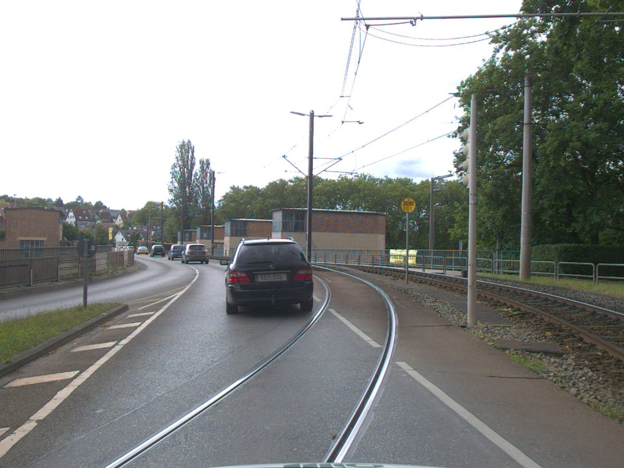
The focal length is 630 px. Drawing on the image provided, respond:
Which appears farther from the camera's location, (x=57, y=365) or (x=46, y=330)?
(x=46, y=330)

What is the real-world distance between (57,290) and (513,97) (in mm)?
24507

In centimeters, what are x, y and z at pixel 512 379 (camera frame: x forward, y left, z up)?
(692, -219, -152)

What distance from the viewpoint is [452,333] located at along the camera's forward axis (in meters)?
10.1

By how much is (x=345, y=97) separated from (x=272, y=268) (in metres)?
13.7

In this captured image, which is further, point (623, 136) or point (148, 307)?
point (623, 136)

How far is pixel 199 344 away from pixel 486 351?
4216 mm

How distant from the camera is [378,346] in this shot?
8.94m

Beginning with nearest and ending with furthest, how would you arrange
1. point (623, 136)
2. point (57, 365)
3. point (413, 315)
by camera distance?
point (57, 365)
point (413, 315)
point (623, 136)

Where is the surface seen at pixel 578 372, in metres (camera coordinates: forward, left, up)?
(7.79, -3.27, -1.62)

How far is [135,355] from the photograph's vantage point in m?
8.78

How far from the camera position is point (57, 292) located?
70.6ft

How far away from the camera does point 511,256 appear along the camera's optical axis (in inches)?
1309

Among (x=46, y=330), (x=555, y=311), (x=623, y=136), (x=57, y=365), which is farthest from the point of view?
(x=623, y=136)

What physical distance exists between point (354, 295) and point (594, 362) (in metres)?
8.92

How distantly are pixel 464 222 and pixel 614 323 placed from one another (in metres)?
22.4

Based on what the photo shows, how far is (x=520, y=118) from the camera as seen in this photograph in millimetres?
29882

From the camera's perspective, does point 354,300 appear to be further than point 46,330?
Yes

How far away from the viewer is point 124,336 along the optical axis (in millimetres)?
10762

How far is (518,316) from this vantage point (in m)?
14.0

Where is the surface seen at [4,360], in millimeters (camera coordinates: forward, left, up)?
(7628, 3761, -1475)

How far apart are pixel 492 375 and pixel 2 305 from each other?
1566cm

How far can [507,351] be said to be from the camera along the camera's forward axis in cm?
890
